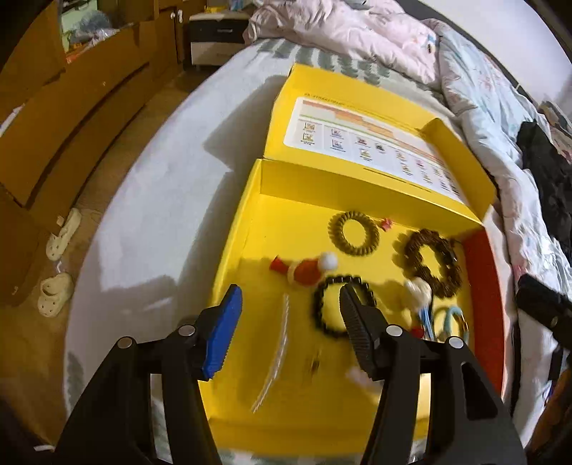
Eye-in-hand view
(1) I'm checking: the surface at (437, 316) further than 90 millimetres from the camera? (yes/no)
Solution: Yes
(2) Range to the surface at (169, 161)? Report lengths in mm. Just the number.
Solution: 254
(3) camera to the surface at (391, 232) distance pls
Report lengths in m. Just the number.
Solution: 0.254
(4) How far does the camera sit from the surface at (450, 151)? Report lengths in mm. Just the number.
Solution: 314
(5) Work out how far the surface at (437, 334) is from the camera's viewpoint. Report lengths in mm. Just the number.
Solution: 192
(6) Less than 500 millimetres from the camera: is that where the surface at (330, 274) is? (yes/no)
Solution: Yes
